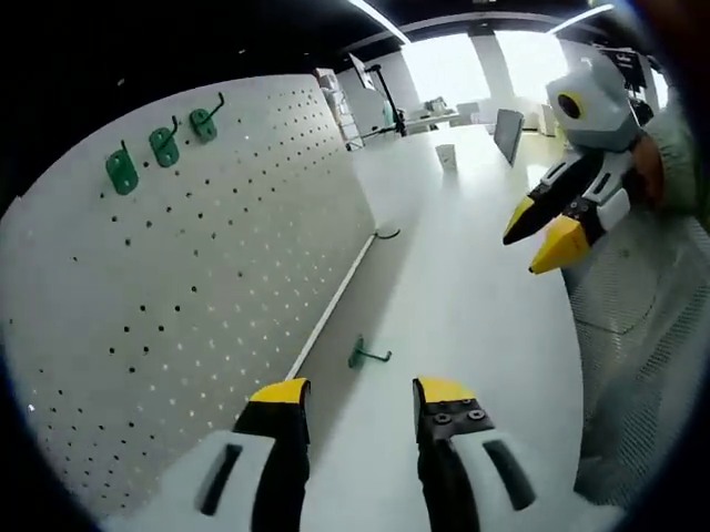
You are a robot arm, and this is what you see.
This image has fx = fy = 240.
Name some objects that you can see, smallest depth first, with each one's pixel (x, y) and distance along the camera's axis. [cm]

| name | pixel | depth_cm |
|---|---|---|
| green pegboard hook | [202, 123] | 16.9 |
| green pegboard hook | [357, 356] | 27.9 |
| gray chair | [509, 124] | 64.5 |
| white paper cup | [446, 153] | 67.4 |
| gray chair | [466, 112] | 240.7 |

